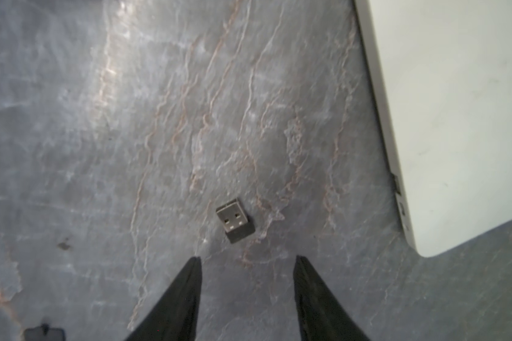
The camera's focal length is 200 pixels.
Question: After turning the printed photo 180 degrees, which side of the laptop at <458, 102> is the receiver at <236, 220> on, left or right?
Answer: right

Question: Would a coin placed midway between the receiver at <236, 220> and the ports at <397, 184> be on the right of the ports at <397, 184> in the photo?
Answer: no

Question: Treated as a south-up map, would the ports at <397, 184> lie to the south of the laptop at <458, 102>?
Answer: no

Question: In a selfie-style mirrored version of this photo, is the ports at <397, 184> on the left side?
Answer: yes

